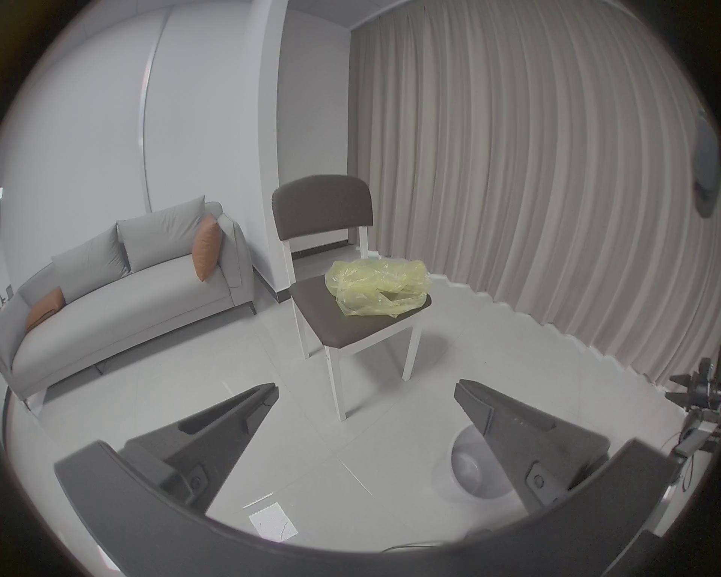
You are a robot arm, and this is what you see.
> From the camera, how far is the spot at (383, 240), in meters?
2.04
> From the camera, how far is the spot at (407, 341), in meters?
1.04
> From the camera, how far is the spot at (504, 298), in meters?
1.31
> From the camera, how far is the spot at (379, 377), in meters?
0.84
